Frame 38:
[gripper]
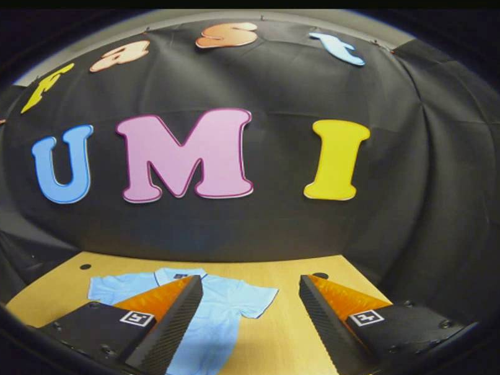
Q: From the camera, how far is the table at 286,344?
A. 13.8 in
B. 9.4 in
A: B.
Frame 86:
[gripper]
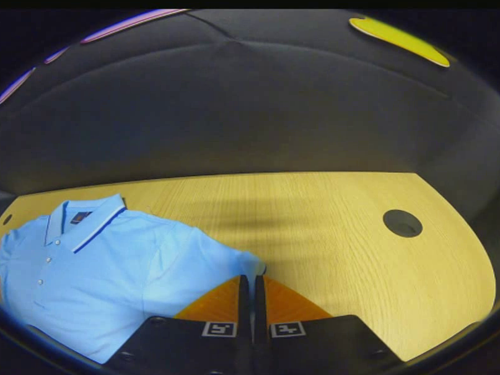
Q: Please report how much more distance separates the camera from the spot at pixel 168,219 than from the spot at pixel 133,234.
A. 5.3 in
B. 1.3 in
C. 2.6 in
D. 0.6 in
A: B.
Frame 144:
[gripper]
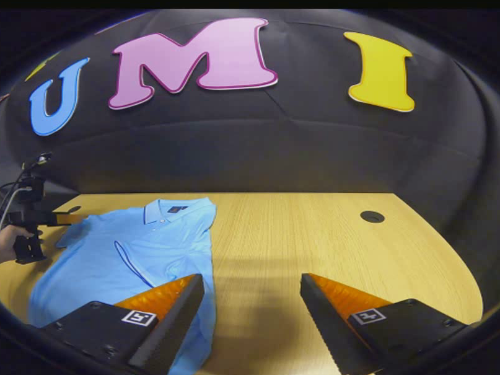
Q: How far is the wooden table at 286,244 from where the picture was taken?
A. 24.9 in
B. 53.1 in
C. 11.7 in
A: C.
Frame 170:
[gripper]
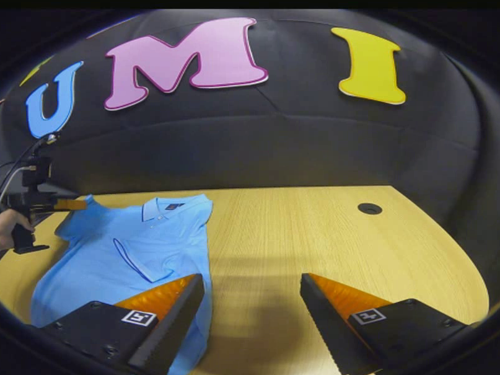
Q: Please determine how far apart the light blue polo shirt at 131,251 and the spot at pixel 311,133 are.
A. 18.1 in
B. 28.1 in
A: A.
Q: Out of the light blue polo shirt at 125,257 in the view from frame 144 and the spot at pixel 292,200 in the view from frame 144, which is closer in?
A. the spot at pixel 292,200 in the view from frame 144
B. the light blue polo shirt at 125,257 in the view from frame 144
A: B.
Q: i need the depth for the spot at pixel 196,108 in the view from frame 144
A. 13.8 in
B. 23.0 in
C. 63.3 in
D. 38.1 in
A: A.
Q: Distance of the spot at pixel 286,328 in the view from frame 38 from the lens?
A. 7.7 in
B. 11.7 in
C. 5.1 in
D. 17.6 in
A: B.
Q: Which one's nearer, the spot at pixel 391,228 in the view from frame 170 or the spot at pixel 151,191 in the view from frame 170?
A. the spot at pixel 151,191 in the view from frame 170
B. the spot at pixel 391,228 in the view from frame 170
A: B.
